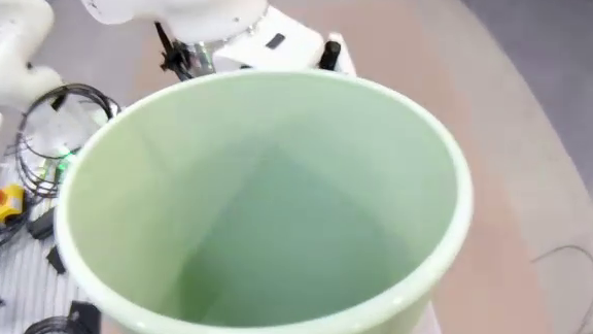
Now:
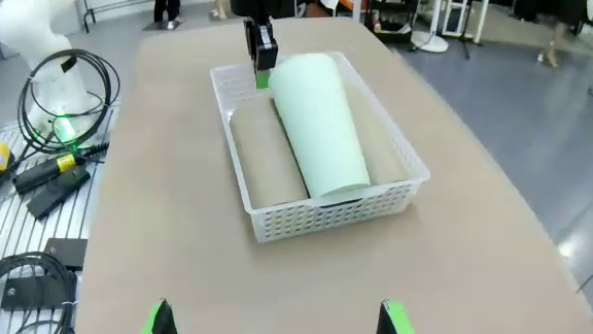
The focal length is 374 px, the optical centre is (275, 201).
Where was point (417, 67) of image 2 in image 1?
[466, 1]
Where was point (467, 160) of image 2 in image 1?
[508, 255]
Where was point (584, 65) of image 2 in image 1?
out of view
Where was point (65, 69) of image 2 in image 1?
[56, 107]
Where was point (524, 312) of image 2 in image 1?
out of view
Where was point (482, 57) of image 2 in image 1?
out of view
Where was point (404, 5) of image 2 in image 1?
out of view
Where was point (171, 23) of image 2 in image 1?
out of view
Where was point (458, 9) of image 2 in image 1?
out of view
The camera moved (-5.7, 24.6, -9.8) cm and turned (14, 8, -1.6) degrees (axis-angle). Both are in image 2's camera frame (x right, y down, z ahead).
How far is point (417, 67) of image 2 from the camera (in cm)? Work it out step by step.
In image 1: (466, 1)
Lens distortion: too large to triangulate
Estimated depth ~ 258.5 cm
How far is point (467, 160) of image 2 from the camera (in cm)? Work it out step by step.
In image 1: (508, 255)
Lens distortion: too large to triangulate
Estimated depth ~ 52.7 cm
